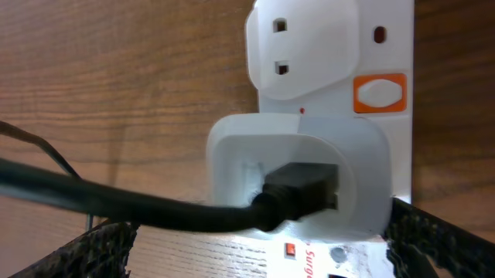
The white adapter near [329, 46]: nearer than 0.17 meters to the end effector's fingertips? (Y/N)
Y
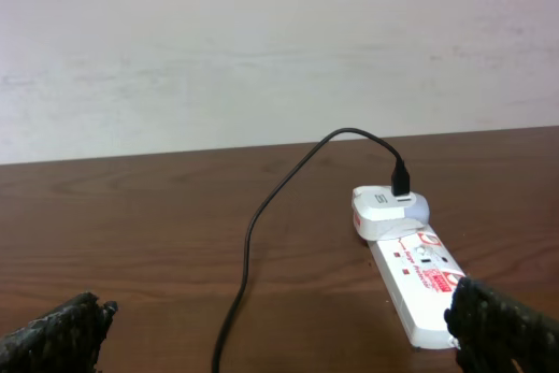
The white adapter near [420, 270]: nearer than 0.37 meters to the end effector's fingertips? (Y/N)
Y
